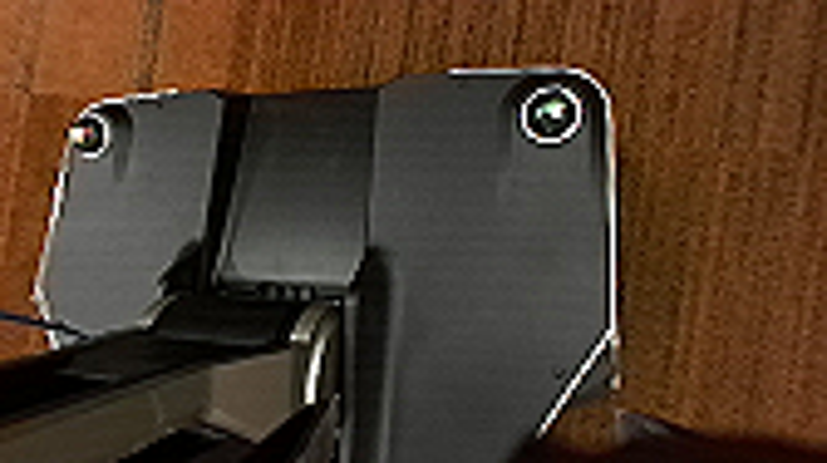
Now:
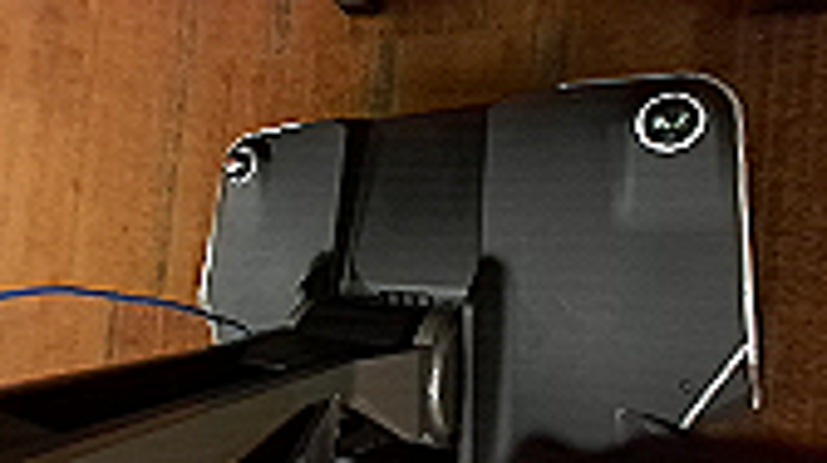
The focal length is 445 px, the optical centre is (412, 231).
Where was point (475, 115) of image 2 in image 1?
[365, 96]
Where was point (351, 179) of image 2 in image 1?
[228, 159]
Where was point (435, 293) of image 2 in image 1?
[317, 284]
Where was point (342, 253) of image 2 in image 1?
[216, 239]
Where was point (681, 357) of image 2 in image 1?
[555, 345]
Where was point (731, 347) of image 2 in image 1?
[597, 333]
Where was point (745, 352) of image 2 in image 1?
[610, 338]
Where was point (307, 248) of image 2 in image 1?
[175, 234]
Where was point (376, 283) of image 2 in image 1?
[253, 274]
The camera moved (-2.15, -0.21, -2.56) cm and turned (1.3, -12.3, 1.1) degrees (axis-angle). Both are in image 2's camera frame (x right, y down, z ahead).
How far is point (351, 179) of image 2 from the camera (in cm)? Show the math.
Match in image 1: (228, 159)
Lens distortion: small
With the camera's turn undone = (228, 159) rotated by (-1.3, 12.3, -1.1) degrees = (331, 176)
Shift in x = 331 − 351 = -20 px
Pixels from centre = 331 − 412 = -81 px
Depth = (focal length × move right − pixels from centre × move ahead) ÷ shift = (445 × (-2.15) − (-81) × (-2.56)) ÷ (-20) = (-956.75 − 207.36) ÷ (-20) = -1164.11 ÷ (-20) = 58.2 cm
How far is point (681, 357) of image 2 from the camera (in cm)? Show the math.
Match in image 1: (555, 345)
Lens distortion: small
With the camera's turn undone = (555, 345) rotated by (-1.3, 12.3, -1.1) degrees = (674, 364)
Shift in x = 674 − 681 = -7 px, too small to triangulate
Estimated depth ≈ 36.9 cm
